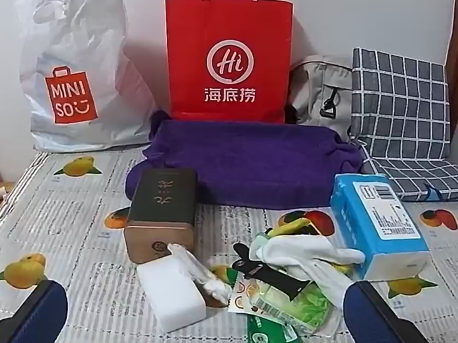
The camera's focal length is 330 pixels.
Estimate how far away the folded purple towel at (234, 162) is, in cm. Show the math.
True span ≈ 35.5 cm
Opposite edges: (143, 155), (360, 172)
Span in pixels = √((360 − 143)² + (172 − 155)²) = 218 px
Distance = focal length × true span / span in pixels = 330 × 35.5 / 218 = 53.7 cm
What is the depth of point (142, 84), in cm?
58.4
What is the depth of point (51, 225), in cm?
44.2
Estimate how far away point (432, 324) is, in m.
0.304
